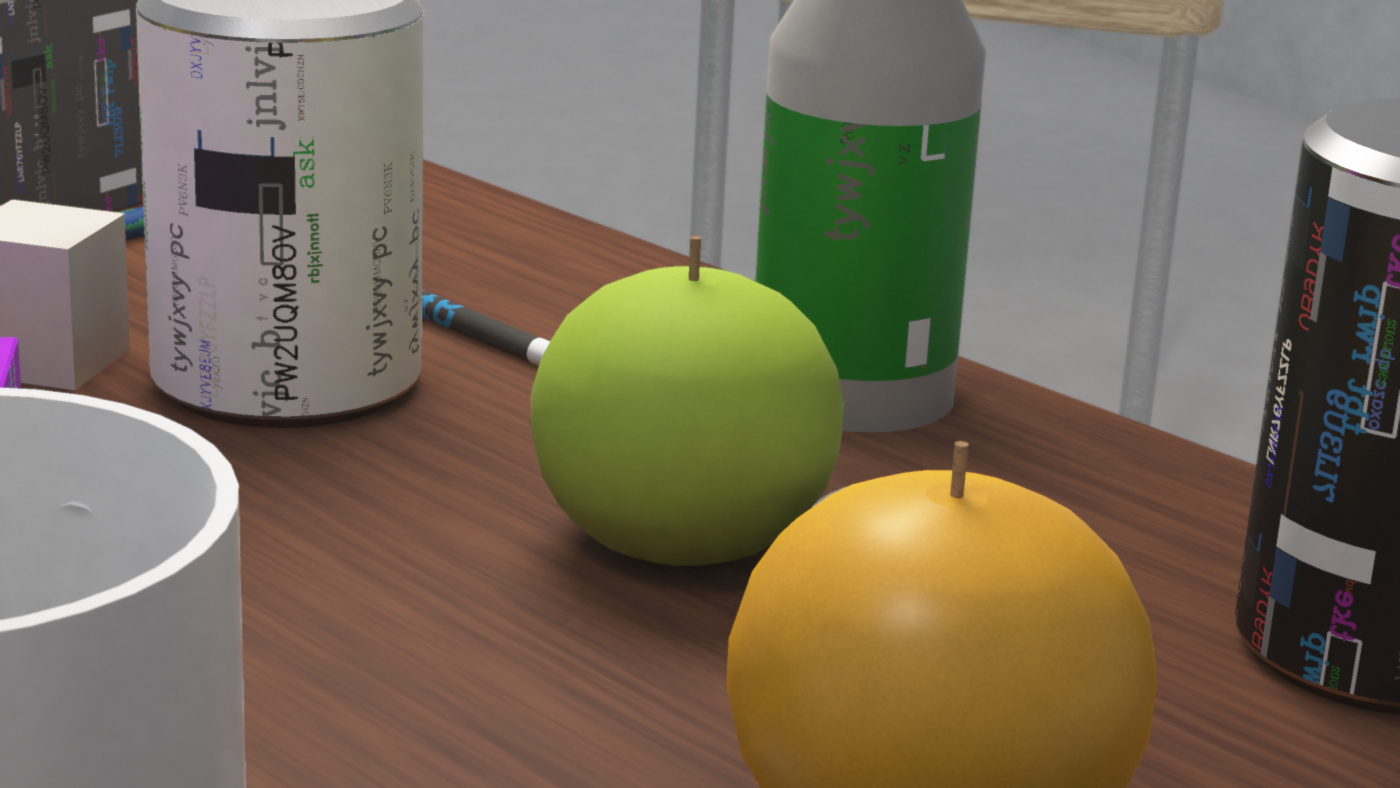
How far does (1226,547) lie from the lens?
60.5 centimetres

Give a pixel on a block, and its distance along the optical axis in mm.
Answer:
[63, 290], 654 mm

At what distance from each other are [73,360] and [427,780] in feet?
0.750

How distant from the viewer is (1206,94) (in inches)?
139.27

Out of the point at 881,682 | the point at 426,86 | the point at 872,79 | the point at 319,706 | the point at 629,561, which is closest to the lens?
the point at 881,682

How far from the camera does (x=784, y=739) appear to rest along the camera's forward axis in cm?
43.2

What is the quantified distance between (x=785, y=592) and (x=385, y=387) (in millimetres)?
242

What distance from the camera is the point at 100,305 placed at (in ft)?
2.207

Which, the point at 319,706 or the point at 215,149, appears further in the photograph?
the point at 215,149

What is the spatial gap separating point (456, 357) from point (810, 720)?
0.297 metres

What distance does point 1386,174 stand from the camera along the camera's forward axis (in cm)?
48.9

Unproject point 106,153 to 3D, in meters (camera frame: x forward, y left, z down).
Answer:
(0.801, 0.195, -0.079)

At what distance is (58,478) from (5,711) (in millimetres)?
77

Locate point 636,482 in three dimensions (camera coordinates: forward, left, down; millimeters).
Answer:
(546, 14, 20)

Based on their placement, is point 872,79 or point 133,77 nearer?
point 872,79

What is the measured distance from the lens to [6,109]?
761mm

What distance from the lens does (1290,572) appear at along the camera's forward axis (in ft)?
1.733

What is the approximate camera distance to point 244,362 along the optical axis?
636 millimetres
